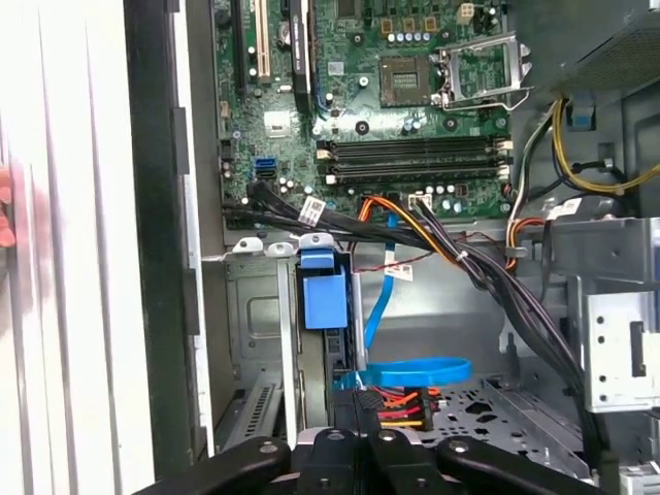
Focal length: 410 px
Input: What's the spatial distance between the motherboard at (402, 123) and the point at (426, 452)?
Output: Looks like 11.3 inches.
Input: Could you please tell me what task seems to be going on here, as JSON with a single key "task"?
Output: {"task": "working inside an open desktop computer, possibly taking it apart or assembling it"}
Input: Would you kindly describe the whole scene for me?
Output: The view looks down into an open metal case with a green circuit board at the top and bundles of black, yellow and orange cables running across it. A bright blue cable and a blue plastic piece sit in the lower part of the case, and a black gripper reaches in from the bottom edge. Along the left side there is a pale, ridged surface with part of something pinkish at the very edge.
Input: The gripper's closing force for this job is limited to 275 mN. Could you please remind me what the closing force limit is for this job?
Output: The closing force limit is 275 mN.
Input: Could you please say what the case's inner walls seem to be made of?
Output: They seem to be made of grey metal.
